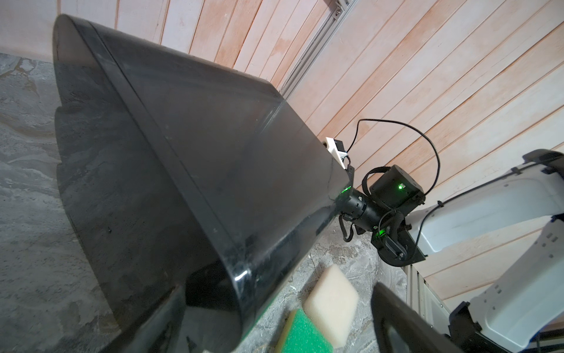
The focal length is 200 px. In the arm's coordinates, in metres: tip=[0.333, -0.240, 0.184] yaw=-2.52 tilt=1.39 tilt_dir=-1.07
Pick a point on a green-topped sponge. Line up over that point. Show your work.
Green-topped sponge: at (302, 339)
Going straight down, the gripper lands at: (276, 293)
Offset right in the image ≈ 0.144 m
Offset up in the image ≈ 0.035 m (measured in the arm's xy plane; from this camera angle, the point appears below the landing spot)
Image right, in the arm's axes = (cos(yaw), sin(yaw)) = (cos(-2.52), sin(-2.52)) = (-0.813, -0.582)
Image up, in the arm's axes = (-sin(yaw), cos(yaw)) = (0.582, -0.813)
Move = offset right * image right + offset up * image up = 0.144 * (-0.813, -0.582) + 0.035 * (0.582, -0.813) = (-0.097, -0.112) m
Goal = tip + move = (0.333, -0.240) + (-0.097, -0.112) = (0.236, -0.352) m
Length of the move = sqrt((-0.097)^2 + (-0.112)^2) = 0.148 m
Already lined up (within 0.02 m)? 0.148 >= 0.02, so no
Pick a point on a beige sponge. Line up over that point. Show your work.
Beige sponge: at (330, 305)
Going straight down, the gripper lands at: (276, 293)
Offset right in the image ≈ 0.200 m
Offset up in the image ≈ 0.082 m (measured in the arm's xy plane; from this camera angle, the point appears below the landing spot)
Image right, in the arm's axes = (cos(yaw), sin(yaw)) = (cos(-2.52), sin(-2.52)) = (-0.813, -0.582)
Image up, in the arm's axes = (-sin(yaw), cos(yaw)) = (0.582, -0.813)
Move = offset right * image right + offset up * image up = 0.200 * (-0.813, -0.582) + 0.082 * (0.582, -0.813) = (-0.115, -0.183) m
Goal = tip + move = (0.333, -0.240) + (-0.115, -0.183) = (0.218, -0.423) m
Length of the move = sqrt((-0.115)^2 + (-0.183)^2) = 0.216 m
Already lined up (within 0.02 m)? 0.216 >= 0.02, so no
